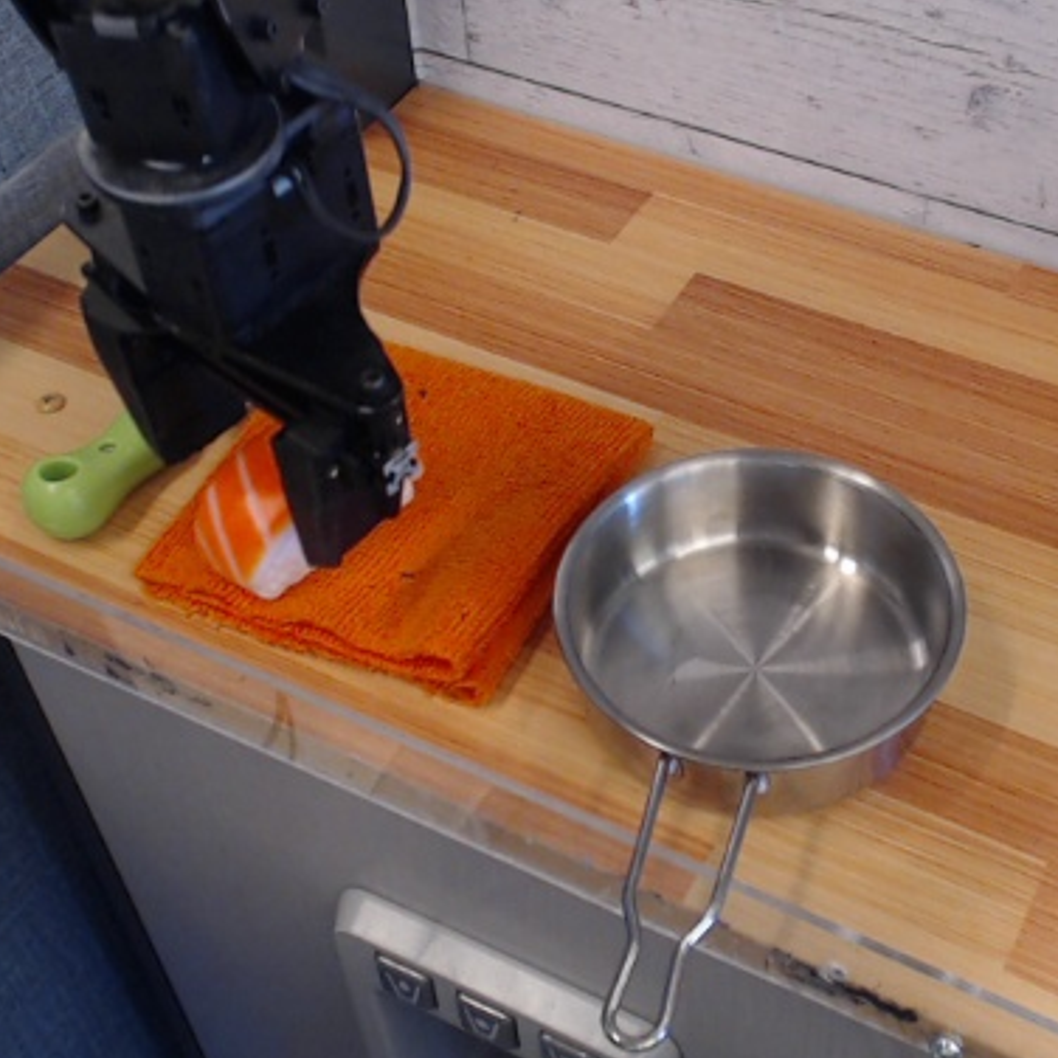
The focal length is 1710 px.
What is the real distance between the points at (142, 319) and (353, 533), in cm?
7.0
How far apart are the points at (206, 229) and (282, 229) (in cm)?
2.1
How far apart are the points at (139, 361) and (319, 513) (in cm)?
6.2
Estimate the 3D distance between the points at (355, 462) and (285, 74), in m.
0.087
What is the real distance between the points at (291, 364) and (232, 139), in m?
0.051
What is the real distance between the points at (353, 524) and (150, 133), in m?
0.111
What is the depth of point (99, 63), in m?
0.321
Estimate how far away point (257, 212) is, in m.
0.354
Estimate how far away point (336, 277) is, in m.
0.383
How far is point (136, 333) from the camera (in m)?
0.400
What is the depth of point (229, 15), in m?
0.311
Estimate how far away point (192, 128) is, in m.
0.329
